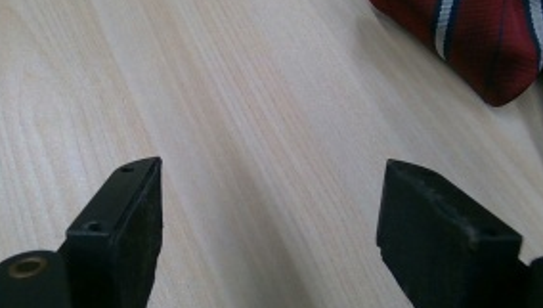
Question: For this image, determine the depth of the spot at column 324, row 88.
a) 16.7 centimetres
b) 11.2 centimetres
c) 7.5 centimetres
Answer: a)

Question: which of the spot at column 62, row 276 and the spot at column 362, row 69 does the camera see from farther away
a) the spot at column 362, row 69
b) the spot at column 62, row 276
Answer: a)

Question: Quick one: depth of the spot at column 262, row 261?
a) 14.9 centimetres
b) 27.7 centimetres
Answer: a)

Question: Find the depth of the spot at column 364, row 282.
a) 9.5 centimetres
b) 36.6 centimetres
c) 14.9 centimetres
d) 23.3 centimetres
Answer: c)

Question: How far does the camera sit from the spot at column 348, row 62?
a) 26.7 centimetres
b) 17.0 centimetres
c) 6.9 centimetres
d) 10.9 centimetres
Answer: b)

Question: What depth would a depth sensor at the camera report for the spot at column 415, row 121?
a) 8.7 centimetres
b) 2.4 centimetres
c) 4.6 centimetres
d) 16.5 centimetres
Answer: d)

Question: I want to know how far the spot at column 362, row 69 is from the spot at column 348, row 62.
Answer: 0.6 centimetres

